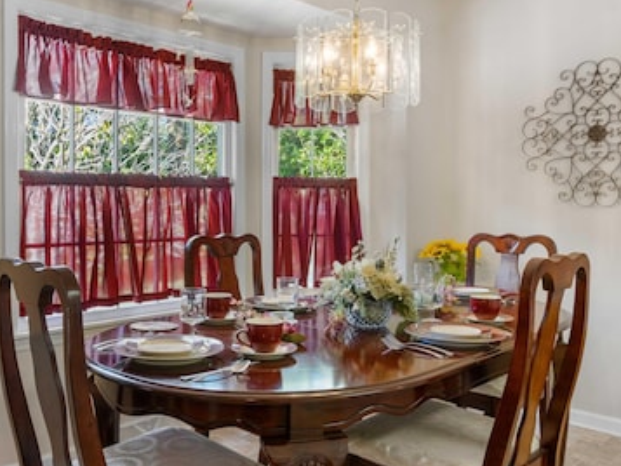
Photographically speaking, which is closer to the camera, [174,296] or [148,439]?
[148,439]

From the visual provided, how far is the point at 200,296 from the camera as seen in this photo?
212cm

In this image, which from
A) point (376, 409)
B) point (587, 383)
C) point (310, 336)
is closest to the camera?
point (376, 409)

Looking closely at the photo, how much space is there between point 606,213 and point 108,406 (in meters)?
2.95

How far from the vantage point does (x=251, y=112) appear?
3.75 m

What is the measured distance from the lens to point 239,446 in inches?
127

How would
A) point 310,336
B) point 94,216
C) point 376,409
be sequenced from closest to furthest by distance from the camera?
point 376,409, point 310,336, point 94,216

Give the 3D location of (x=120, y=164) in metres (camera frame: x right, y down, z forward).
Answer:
(-1.00, -0.36, 3.17)

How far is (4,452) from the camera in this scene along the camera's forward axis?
270cm

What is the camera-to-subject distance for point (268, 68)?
12.3 ft

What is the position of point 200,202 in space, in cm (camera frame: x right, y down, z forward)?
(-63, -18, 352)

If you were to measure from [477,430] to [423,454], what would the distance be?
0.27 metres

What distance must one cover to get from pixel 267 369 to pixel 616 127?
2767mm

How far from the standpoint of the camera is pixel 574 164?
12.2 feet

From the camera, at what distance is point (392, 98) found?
2.61 meters

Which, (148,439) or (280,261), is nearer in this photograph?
(148,439)

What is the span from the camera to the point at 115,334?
6.87ft

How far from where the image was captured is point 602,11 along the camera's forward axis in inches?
141

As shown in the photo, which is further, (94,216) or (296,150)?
(296,150)

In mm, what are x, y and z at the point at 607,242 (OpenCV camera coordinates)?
(1668, 50, 3633)

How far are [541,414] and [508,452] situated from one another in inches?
25.7

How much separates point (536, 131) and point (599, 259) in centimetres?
84

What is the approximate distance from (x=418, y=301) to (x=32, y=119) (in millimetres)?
1952
